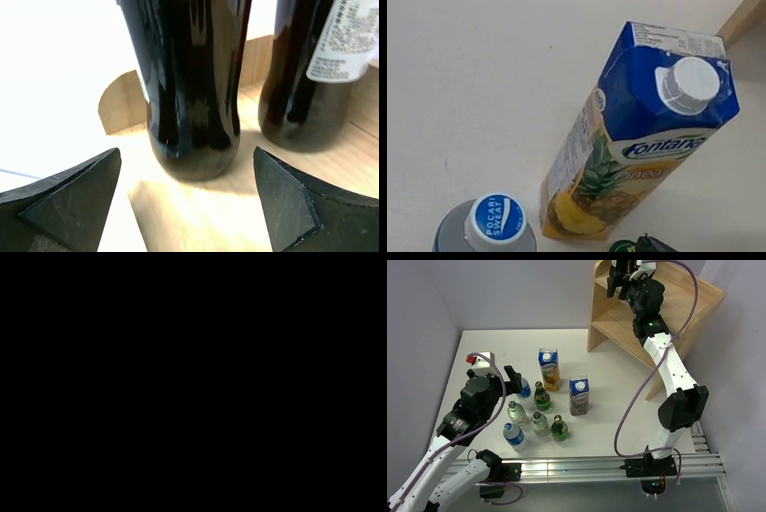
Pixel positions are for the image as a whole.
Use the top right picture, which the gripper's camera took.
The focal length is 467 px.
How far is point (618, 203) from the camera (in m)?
0.376
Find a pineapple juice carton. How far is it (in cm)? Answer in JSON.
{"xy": [640, 132], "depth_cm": 28.4}
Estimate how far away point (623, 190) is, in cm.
35.3
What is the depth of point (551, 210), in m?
0.426
